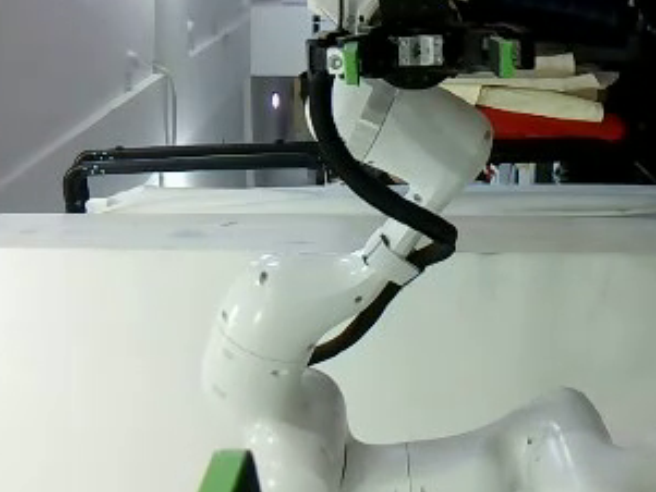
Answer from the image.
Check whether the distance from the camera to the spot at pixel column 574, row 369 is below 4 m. yes
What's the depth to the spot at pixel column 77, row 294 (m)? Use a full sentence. From where the picture was taken, the spot at pixel column 77, row 294 is about 1.963 m away.
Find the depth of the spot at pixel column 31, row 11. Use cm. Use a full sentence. In camera coordinates, the spot at pixel column 31, row 11 has a depth of 264.3 cm.
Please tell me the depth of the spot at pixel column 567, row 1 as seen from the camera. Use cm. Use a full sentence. The z-distance from the camera to the spot at pixel column 567, row 1 is 167.8 cm.
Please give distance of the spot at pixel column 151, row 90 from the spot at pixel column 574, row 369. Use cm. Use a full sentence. Between the spot at pixel column 151, row 90 and the spot at pixel column 574, row 369, the distance is 268.4 cm.
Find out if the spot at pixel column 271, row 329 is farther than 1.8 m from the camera no
